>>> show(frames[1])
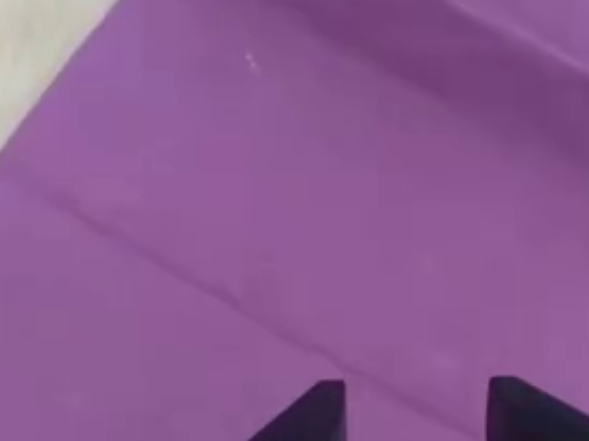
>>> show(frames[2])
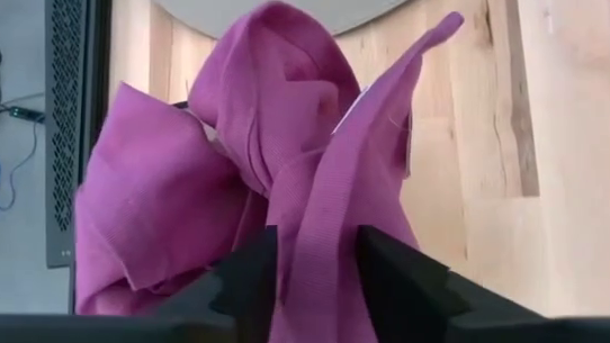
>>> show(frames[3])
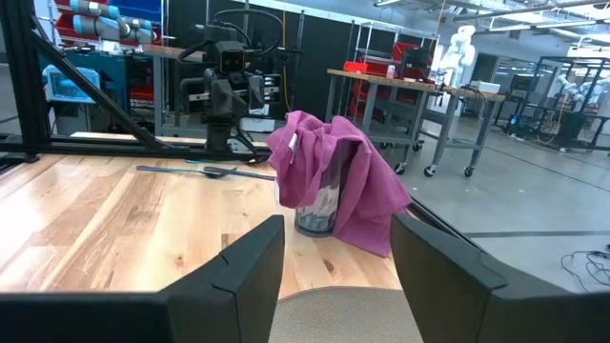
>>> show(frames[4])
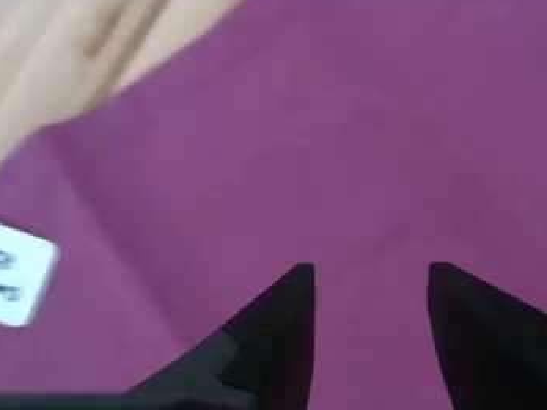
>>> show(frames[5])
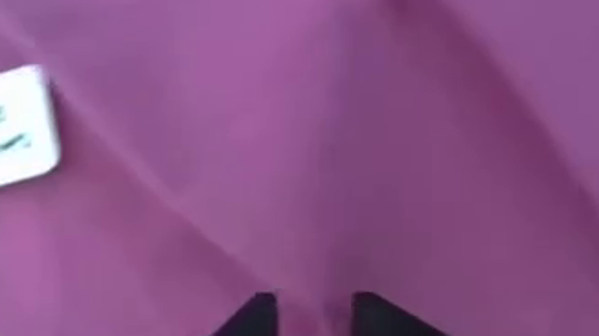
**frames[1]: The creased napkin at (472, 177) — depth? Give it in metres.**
0.206 meters

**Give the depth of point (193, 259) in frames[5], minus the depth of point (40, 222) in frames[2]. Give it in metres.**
-1.363 meters

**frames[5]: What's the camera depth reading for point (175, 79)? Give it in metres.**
0.170 meters

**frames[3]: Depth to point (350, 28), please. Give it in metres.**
4.080 meters

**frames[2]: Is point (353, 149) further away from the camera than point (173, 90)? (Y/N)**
N

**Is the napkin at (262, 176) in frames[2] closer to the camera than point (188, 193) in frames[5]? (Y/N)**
Y

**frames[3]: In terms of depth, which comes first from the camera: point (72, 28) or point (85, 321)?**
Point (85, 321)

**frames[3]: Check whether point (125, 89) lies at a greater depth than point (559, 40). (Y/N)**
N

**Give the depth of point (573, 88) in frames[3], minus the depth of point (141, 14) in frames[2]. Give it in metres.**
4.763 meters

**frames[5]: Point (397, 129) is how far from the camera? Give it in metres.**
0.165 meters

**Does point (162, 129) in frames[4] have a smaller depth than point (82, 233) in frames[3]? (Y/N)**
Y

